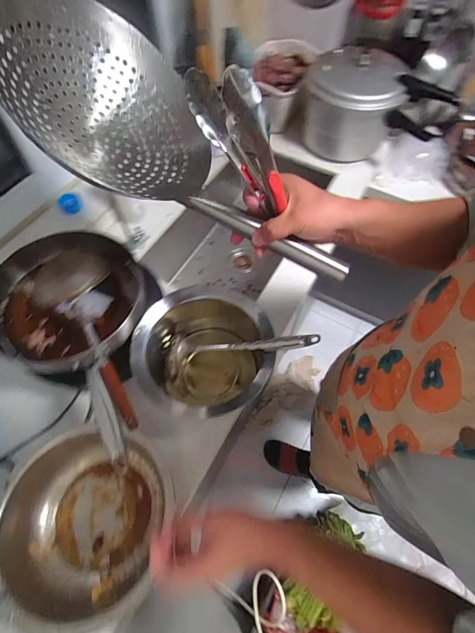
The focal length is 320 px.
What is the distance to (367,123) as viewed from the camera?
94.7 cm

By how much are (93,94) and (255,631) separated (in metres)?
1.39

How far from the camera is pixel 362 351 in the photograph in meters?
0.47

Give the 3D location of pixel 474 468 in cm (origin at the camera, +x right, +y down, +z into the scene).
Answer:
(17.6, 11.3, 23.4)

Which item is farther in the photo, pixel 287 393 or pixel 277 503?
pixel 287 393

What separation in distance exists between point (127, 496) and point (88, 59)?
71.0cm

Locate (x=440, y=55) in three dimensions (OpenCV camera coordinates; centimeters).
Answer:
(57.9, -74.5, 91.3)

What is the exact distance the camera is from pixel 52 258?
0.67 m

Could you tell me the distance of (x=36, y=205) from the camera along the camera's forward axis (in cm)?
85.0

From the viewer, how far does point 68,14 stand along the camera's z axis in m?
0.39

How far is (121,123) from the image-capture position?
18.32 inches

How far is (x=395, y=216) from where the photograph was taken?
401mm

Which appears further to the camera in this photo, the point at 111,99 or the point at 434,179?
the point at 434,179

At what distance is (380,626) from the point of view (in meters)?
0.30

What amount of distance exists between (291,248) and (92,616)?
59.5cm

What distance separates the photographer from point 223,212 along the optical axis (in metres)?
0.41

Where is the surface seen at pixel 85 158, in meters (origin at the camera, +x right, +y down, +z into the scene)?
(-0.195, -0.203, 0.412)

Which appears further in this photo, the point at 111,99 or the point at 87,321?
the point at 87,321

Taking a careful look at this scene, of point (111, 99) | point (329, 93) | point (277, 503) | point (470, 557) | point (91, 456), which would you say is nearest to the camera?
point (470, 557)

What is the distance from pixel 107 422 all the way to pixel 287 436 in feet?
3.91

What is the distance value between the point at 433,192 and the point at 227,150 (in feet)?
3.34

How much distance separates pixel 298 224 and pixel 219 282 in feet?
2.43

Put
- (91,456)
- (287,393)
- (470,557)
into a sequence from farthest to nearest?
(287,393), (91,456), (470,557)
